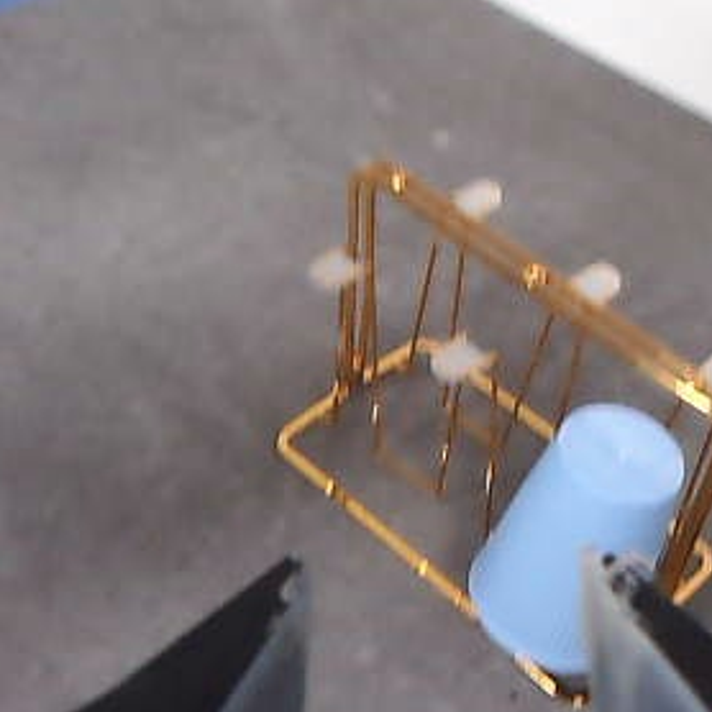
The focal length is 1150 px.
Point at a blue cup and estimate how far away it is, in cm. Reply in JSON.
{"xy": [605, 487], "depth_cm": 46.5}
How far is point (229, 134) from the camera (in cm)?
83.2
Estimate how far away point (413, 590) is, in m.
0.591
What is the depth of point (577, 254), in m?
0.791
